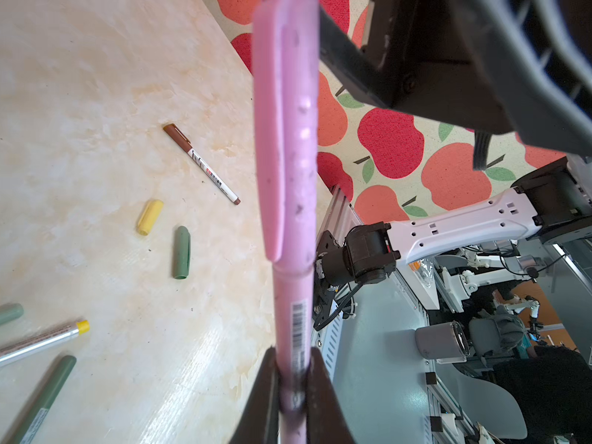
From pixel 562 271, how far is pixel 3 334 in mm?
1019

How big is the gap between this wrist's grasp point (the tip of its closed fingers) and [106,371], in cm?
20.4

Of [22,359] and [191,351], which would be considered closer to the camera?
[22,359]

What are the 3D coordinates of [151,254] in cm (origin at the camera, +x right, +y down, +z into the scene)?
(-15.7, 3.3, 26.7)

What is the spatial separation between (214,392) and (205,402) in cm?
1.2

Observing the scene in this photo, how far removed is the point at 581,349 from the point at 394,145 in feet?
2.168

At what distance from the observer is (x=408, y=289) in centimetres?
86.0

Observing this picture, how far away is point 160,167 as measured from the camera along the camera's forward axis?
0.313m

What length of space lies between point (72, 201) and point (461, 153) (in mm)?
729

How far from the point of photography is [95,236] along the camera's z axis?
23.4cm

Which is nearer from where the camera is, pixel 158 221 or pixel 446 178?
pixel 158 221

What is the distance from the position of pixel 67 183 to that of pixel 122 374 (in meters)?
0.172

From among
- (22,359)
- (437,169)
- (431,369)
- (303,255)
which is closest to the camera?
(303,255)

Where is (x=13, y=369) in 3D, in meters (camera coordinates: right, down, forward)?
(-0.197, 0.096, 0.170)

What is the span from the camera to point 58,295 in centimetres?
20.0

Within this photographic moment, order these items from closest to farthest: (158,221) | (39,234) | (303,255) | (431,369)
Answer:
(303,255), (39,234), (158,221), (431,369)

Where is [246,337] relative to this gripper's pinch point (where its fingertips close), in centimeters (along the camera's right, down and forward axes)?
(-6.1, 8.9, 22.5)

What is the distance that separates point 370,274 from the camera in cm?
40.9

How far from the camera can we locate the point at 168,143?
336mm

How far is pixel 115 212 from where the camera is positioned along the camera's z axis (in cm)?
25.5

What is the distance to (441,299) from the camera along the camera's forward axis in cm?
118.7

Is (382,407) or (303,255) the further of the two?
(382,407)

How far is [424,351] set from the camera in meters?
0.716

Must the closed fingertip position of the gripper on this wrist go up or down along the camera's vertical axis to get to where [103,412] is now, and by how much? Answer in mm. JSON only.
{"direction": "down", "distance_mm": 93}

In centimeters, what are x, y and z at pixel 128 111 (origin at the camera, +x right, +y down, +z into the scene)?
(-21.3, -13.1, 30.7)

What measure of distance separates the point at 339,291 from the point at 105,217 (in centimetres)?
40.1

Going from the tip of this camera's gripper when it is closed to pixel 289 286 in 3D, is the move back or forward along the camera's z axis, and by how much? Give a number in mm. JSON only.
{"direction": "back", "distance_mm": 28}
